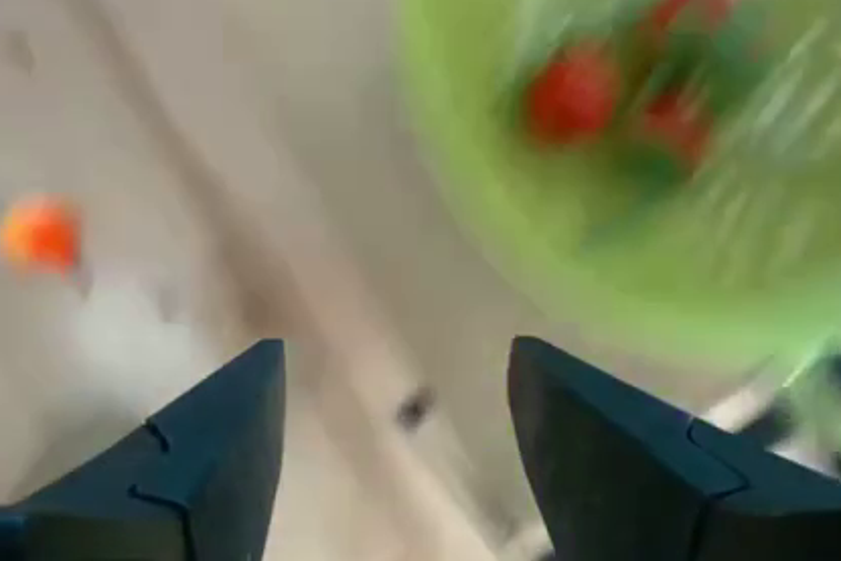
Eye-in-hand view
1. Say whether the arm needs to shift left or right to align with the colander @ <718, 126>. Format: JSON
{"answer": "right"}
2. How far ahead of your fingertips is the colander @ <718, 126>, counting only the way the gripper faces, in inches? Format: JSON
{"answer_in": 4.0}
